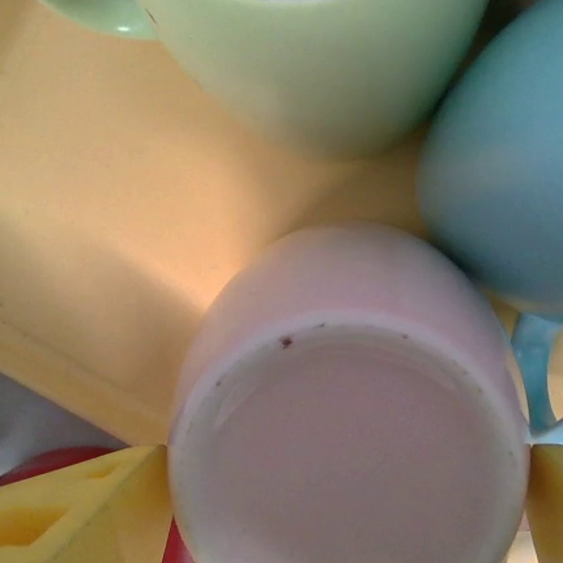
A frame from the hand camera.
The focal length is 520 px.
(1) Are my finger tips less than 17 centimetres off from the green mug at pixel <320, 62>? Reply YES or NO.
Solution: YES
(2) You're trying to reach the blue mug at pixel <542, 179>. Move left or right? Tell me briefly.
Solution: The answer is right.
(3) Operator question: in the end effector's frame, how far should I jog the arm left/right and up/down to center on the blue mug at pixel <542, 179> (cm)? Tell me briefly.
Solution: Go 2.9 centimetres right and 5.2 centimetres up.
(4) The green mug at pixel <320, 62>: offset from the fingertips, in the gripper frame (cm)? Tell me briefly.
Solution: Go 0.5 centimetres left, 6.7 centimetres up and 2.2 centimetres forward.
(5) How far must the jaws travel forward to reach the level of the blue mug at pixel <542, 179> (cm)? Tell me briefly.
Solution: About 0.8 centimetres.
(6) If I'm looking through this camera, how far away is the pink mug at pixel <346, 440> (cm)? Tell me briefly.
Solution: Its depth is about 7.7 centimetres.
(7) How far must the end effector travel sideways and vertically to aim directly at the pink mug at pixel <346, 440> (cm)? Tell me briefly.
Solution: The offset is 0.1 centimetres left and 1.7 centimetres up.
